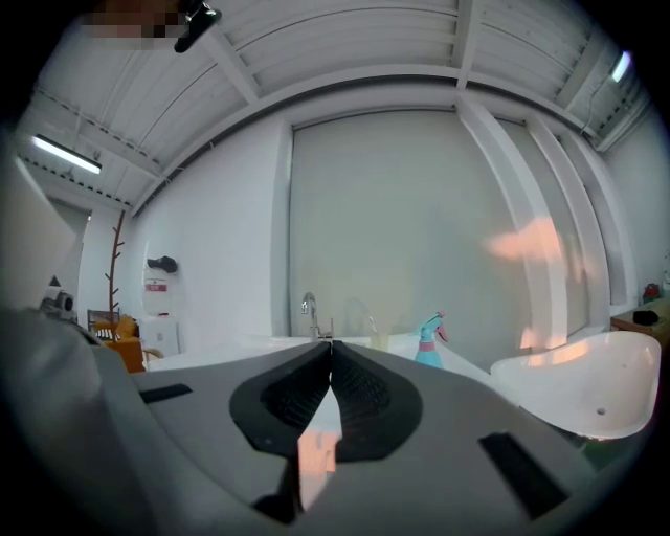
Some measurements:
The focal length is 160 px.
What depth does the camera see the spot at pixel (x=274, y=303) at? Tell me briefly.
836 millimeters from the camera.
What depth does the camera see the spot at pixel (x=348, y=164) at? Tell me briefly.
1036 millimeters from the camera.
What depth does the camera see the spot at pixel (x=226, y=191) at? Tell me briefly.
1081 millimeters from the camera.
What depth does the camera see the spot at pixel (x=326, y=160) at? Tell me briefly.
1089 millimeters from the camera.
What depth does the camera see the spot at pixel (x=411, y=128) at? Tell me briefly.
986 millimeters from the camera.
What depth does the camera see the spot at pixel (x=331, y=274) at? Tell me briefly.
916 millimeters from the camera.
